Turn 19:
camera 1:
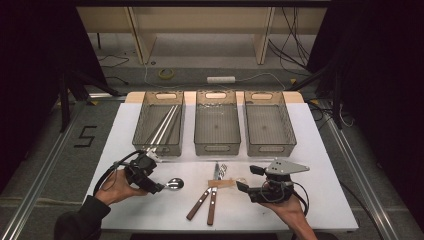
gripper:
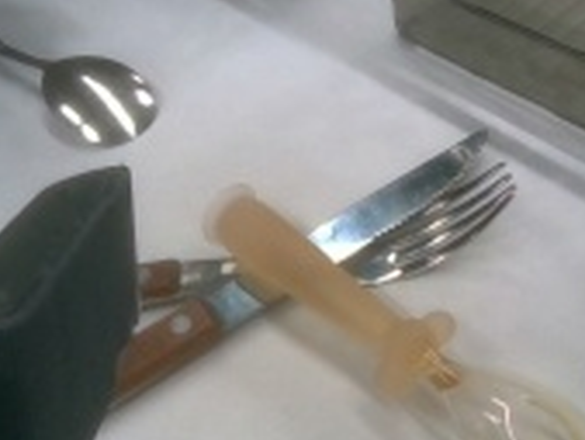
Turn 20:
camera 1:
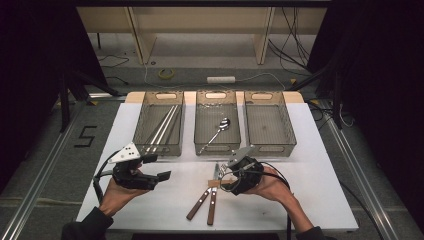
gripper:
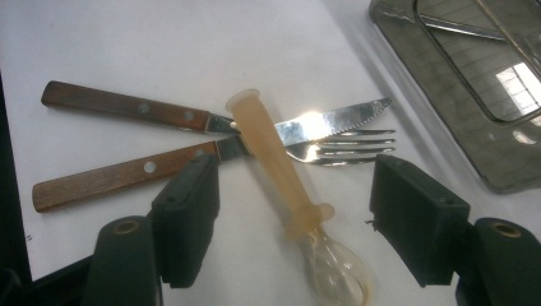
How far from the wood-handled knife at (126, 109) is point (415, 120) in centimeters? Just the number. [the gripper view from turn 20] 17.4
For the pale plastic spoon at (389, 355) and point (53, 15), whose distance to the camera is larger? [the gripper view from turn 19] point (53, 15)
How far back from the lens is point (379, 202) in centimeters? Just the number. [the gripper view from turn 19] 23.7
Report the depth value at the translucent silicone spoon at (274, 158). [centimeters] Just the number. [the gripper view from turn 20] 14.4
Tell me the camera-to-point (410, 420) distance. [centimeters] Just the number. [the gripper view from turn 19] 19.8
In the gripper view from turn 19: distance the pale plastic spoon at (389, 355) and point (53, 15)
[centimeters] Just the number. 26.0
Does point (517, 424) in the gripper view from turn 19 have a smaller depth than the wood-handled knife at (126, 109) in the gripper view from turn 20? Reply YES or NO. NO
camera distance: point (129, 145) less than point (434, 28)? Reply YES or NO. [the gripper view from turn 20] YES
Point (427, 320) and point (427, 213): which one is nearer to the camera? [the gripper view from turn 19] point (427, 320)
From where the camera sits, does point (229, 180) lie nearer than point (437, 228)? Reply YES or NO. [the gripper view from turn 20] NO
